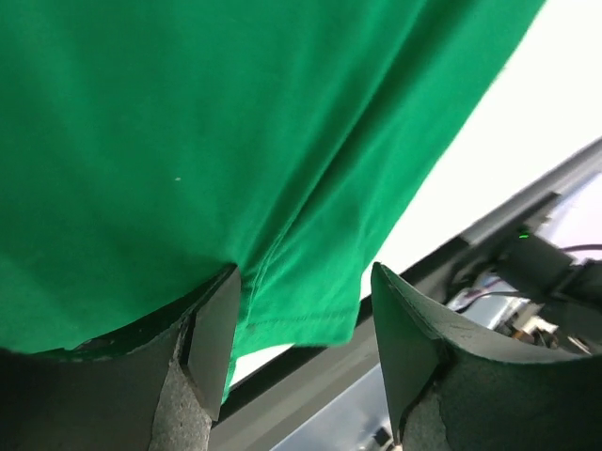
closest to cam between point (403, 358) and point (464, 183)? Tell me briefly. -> In the comparison between point (403, 358) and point (464, 183), the closer to the camera is point (403, 358).
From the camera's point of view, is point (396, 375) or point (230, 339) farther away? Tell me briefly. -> Between point (396, 375) and point (230, 339), the one that lies farther from the camera is point (230, 339).
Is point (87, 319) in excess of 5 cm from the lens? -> Yes.
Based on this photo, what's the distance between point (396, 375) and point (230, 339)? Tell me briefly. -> A string stretched from point (396, 375) to point (230, 339) would measure 5.9 cm.
